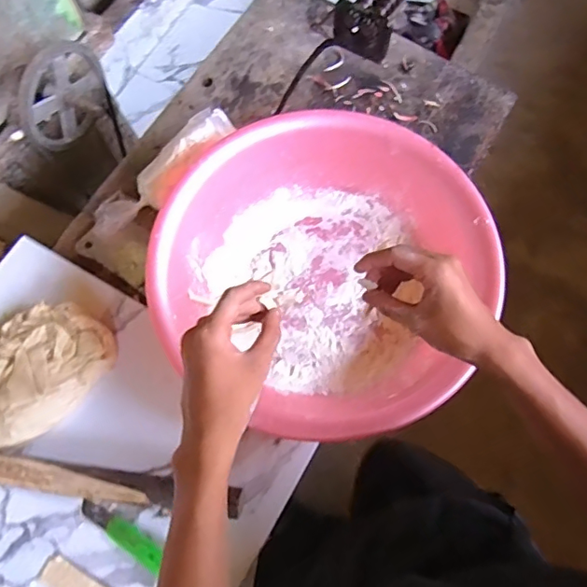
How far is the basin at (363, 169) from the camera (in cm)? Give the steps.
Edge pixels: (146, 275), (504, 275)
True size ≈ 46.6 cm
Size in the image = 504 - 146 = 358 px
Focal length ≈ 520 px
Distance = focal length * true size / size in the image = 520 * 46.6 / 358 = 67.7 cm
